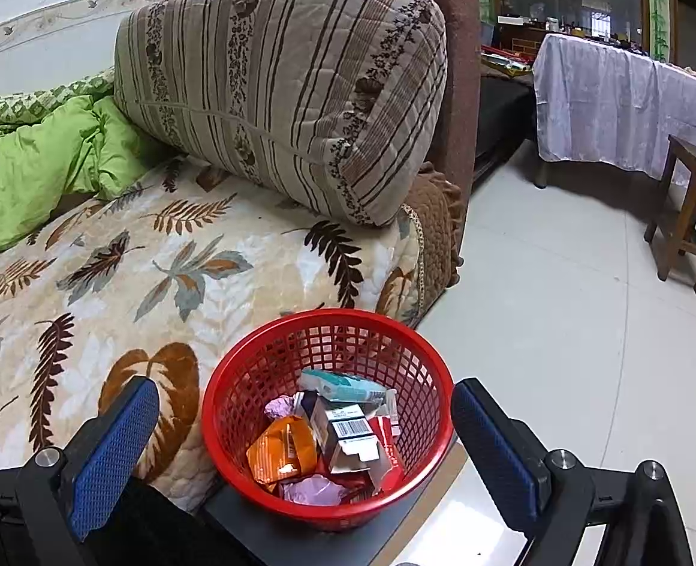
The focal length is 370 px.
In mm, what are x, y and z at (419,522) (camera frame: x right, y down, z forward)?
(99, 299, 387)

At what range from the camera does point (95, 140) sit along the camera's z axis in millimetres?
709

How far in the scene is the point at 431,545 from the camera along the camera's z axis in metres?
0.498

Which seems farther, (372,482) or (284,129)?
(284,129)

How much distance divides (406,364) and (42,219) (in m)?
0.822

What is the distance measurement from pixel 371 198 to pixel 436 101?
0.156 m

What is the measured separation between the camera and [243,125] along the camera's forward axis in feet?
1.798

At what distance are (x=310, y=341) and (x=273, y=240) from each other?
176 mm

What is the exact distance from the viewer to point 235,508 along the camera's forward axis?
1.186 ft

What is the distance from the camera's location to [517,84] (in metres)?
1.894

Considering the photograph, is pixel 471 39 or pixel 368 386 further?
pixel 471 39

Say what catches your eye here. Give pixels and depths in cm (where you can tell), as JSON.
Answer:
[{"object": "dark flat board", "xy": [312, 548], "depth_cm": 33.1}, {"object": "round red plastic mesh basket", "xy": [326, 420]}]

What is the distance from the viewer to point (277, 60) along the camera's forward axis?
1.408 ft

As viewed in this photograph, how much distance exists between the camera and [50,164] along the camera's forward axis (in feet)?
1.953

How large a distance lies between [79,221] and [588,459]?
4.017 ft

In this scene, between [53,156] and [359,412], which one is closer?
[359,412]

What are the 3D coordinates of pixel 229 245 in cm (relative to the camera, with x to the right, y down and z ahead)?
(-16.5, -5.3, 49.5)

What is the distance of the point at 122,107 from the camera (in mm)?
702
